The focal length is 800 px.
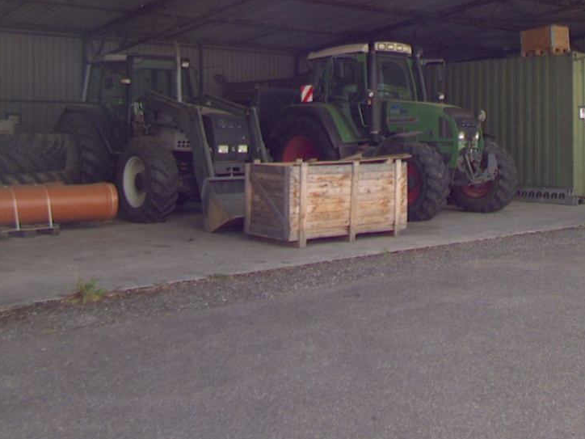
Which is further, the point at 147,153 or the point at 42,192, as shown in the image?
the point at 147,153

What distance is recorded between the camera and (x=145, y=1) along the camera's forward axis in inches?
764

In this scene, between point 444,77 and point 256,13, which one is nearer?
point 444,77

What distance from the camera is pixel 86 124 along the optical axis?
13972mm

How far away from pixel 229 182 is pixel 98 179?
337 centimetres

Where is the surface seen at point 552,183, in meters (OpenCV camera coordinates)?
(5.17, -0.69, 15.83)

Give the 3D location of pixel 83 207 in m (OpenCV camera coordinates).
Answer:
(-2.92, -0.18, 11.41)

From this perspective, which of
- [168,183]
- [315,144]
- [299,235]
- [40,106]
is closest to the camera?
[299,235]

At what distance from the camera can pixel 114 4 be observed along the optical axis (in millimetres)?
19309

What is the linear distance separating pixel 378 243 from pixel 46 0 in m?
12.0

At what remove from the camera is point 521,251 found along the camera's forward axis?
9498 mm

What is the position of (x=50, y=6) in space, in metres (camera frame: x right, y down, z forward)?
(-5.95, -5.01, 19.46)

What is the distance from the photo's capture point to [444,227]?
11.4 m

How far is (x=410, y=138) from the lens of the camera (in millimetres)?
12785

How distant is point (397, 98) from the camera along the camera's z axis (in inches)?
546

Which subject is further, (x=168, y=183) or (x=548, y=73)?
(x=548, y=73)

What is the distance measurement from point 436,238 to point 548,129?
6.73 m

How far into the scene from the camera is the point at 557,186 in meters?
15.7

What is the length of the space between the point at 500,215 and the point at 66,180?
6.93 meters

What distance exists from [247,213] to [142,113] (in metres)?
3.71

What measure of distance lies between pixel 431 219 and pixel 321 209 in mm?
3126

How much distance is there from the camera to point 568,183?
1552cm

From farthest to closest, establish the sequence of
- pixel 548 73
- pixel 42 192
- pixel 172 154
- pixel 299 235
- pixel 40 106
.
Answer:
pixel 40 106 > pixel 548 73 > pixel 172 154 > pixel 42 192 > pixel 299 235
